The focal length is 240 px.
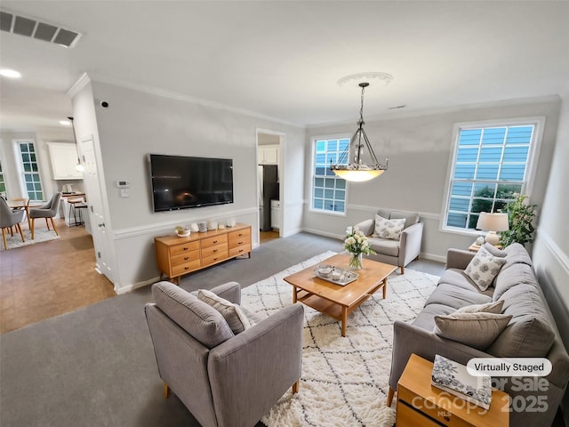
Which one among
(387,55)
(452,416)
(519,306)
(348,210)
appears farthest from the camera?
(348,210)

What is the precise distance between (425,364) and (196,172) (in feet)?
11.5

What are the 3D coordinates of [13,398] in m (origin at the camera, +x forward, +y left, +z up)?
(1.73, 1.94, -1.33)

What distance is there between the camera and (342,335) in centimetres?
234

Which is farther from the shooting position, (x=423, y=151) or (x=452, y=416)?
(x=423, y=151)

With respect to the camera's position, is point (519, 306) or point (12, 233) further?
point (12, 233)

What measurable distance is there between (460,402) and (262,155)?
580cm

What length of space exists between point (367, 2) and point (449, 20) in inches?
24.8

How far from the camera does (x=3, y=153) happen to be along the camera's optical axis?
661 centimetres

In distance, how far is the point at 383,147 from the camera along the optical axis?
186 inches

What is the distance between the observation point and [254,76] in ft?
8.95

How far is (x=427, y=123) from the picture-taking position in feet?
13.6

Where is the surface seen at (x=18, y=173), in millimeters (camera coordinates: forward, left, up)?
(6816, 7527, 1118)

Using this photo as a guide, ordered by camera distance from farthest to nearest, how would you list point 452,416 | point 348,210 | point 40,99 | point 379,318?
point 348,210 > point 40,99 > point 379,318 > point 452,416

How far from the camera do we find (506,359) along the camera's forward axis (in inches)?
50.9

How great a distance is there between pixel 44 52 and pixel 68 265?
324 cm

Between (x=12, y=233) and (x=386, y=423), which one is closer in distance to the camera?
(x=386, y=423)

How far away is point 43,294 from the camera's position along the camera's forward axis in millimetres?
3105

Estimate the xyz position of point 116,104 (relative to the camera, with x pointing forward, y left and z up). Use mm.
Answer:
(2865, 1991, 1294)

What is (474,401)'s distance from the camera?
1.15m

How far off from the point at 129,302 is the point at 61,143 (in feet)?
21.6

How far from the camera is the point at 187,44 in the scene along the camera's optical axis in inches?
79.2

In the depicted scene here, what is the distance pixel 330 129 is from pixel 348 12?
3.94m
